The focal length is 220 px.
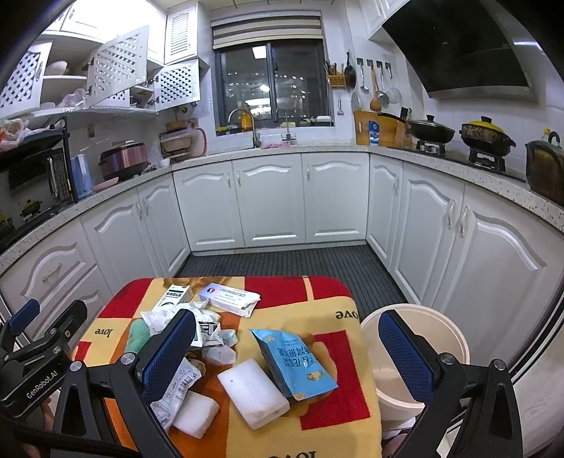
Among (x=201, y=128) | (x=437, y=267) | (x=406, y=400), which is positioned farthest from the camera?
(x=201, y=128)

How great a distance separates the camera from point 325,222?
5.017ft

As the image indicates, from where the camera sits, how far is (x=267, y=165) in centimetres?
133.5

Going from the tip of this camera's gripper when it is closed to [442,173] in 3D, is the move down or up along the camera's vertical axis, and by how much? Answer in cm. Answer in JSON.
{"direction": "up", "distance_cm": 31.4}

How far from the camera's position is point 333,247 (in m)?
1.623

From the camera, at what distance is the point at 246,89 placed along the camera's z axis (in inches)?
64.25

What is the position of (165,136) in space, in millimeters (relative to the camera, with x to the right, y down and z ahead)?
(-1024, -982, 1492)

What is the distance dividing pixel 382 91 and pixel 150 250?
2005mm

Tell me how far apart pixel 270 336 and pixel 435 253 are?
2.542 ft

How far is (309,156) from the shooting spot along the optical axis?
130.4 cm

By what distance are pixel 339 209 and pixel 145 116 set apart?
5.591 feet

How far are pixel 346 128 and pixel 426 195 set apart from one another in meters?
1.272

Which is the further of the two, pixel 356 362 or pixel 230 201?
pixel 230 201

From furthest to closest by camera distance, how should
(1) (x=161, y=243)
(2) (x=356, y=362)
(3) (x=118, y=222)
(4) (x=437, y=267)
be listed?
(1) (x=161, y=243) → (3) (x=118, y=222) → (4) (x=437, y=267) → (2) (x=356, y=362)

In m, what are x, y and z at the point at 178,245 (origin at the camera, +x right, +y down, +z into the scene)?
(-0.761, -0.033, 1.449)

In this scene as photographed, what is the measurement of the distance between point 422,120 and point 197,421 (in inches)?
56.51

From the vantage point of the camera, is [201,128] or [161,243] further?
[201,128]

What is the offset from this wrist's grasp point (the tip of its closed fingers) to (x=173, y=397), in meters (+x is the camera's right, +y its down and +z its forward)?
(-0.132, 0.138, 0.060)

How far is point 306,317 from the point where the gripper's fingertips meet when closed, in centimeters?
25.4

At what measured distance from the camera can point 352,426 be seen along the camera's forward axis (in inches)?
7.44

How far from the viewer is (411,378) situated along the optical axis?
0.220 feet

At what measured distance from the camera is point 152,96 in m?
1.179

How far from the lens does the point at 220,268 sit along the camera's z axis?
149.3 centimetres

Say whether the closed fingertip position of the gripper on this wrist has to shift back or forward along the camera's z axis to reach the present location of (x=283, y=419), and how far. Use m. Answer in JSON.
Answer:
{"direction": "forward", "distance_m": 0.079}

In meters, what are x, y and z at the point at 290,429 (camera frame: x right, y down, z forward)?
(0.008, 0.215, 0.195)

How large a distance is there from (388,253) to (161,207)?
1.430m

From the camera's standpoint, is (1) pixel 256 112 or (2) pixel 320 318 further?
(1) pixel 256 112
